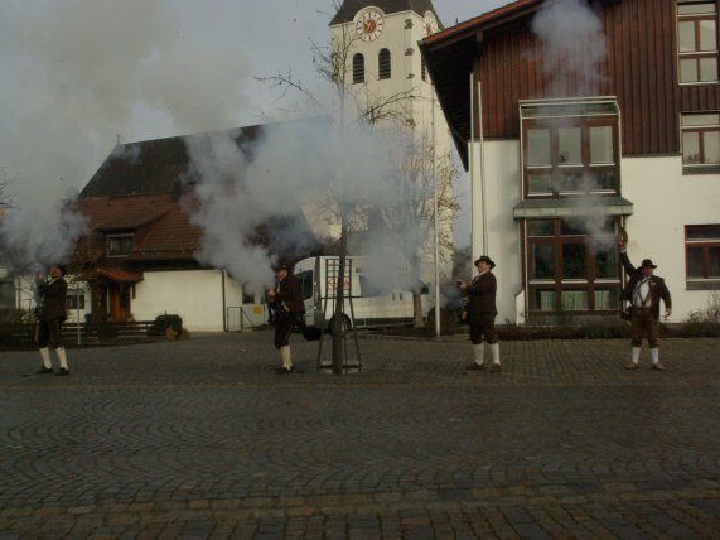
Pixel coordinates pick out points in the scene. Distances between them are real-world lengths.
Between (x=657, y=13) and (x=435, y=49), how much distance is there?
6.89m

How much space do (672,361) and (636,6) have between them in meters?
14.1

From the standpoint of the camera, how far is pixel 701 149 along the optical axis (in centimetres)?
2464

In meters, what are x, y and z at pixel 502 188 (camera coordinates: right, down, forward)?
(4.51, -2.58, 25.06)

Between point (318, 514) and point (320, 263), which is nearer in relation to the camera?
point (318, 514)

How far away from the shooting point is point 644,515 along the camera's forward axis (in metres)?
5.36

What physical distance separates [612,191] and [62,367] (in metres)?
16.8

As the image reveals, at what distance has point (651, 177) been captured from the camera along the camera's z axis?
24459mm

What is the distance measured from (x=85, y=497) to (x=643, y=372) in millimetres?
9927

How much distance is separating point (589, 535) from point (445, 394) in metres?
6.13

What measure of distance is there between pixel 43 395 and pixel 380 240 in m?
16.1

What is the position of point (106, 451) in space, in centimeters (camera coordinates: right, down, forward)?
(-243, 173, 756)

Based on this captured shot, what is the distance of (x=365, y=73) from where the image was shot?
60.6 feet

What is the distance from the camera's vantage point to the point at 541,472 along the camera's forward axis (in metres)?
6.47

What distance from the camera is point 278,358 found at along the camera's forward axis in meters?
16.7

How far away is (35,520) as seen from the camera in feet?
17.8

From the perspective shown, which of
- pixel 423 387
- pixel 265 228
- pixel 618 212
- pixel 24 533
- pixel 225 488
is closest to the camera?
pixel 24 533

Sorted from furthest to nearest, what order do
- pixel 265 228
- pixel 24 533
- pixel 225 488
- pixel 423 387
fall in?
pixel 265 228, pixel 423 387, pixel 225 488, pixel 24 533

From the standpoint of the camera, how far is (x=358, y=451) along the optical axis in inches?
291

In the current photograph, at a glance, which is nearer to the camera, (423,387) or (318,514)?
(318,514)

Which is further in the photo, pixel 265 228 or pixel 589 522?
pixel 265 228

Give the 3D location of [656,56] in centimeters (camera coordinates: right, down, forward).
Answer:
(914, -659, 2441)

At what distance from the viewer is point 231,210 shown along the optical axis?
2891cm
